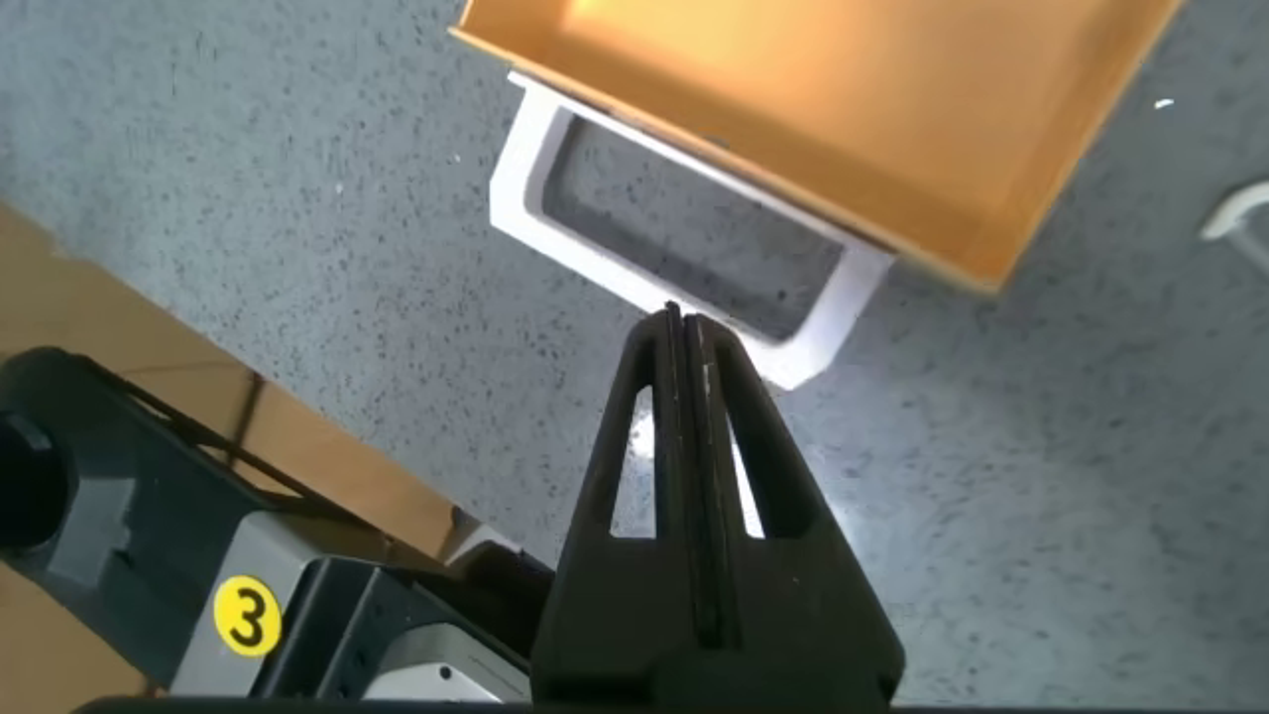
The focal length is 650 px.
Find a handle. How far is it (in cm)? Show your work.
Pixel: (790, 359)
Edges: (506, 144), (848, 328)
Size in pixels = sqrt((848 - 506)^2 + (328 - 144)^2) = 388 px
Physical size ≈ 14.5 cm
Depth = focal length * physical size / size in pixels = 650 * 14.5 / 388 = 24.3 cm
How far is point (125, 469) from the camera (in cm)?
40.3
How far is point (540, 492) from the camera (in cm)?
29.6
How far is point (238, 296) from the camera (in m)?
0.340
